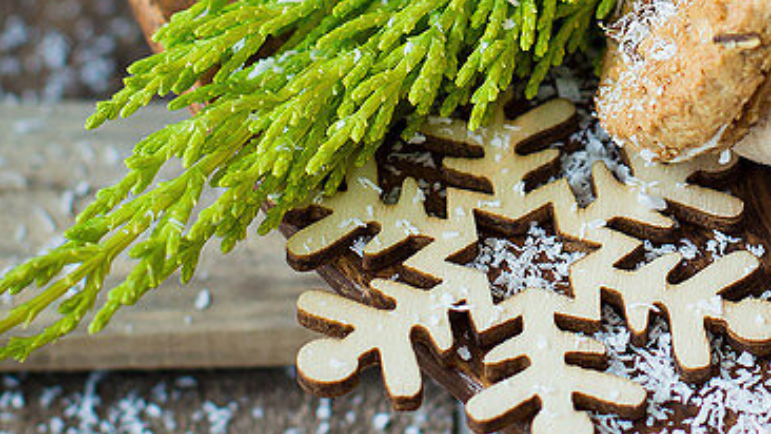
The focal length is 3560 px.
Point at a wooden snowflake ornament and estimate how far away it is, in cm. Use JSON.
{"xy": [529, 321], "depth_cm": 47.1}
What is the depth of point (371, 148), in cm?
48.4
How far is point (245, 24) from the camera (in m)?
0.491
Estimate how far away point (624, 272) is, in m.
0.476
